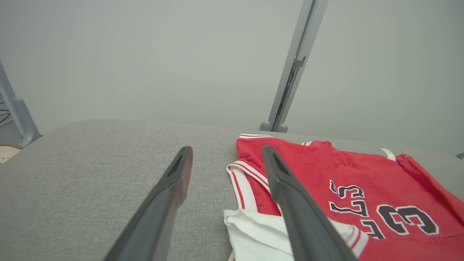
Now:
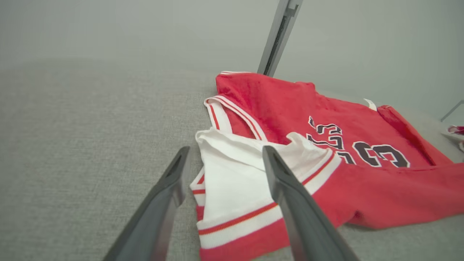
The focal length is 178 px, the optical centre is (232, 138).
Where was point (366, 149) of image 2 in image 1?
[391, 214]
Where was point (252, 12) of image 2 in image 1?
[263, 66]
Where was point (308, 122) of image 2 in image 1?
[329, 188]
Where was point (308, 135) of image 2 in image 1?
[331, 203]
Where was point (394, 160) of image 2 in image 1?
[421, 224]
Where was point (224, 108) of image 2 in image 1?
[246, 175]
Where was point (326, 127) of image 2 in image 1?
[347, 189]
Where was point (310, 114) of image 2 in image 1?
[330, 178]
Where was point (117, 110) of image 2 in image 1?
[148, 183]
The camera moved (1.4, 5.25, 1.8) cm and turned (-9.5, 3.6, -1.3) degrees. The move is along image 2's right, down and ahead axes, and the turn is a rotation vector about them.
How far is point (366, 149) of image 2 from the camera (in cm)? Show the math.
Same point in image 1: (391, 214)
Lens distortion: too large to triangulate
Depth by eye ≈ 24.5 cm
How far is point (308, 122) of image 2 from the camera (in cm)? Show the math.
Same point in image 1: (329, 188)
Lens distortion: small
Corrected for the turn = (329, 188) rotated by (9.5, -3.6, 1.3) degrees = (311, 158)
Parallax in y = 158 - 122 = 36 px
Pixels from centre = 158 - 138 = 20 px
Depth = (focal length · move down - pixels from centre · move ahead) / parallax = (178 · 5.25 - 20 · 1.8) / 36 = (934.5 - 36) / 36 = 898.5 / 36 = 25.0 cm
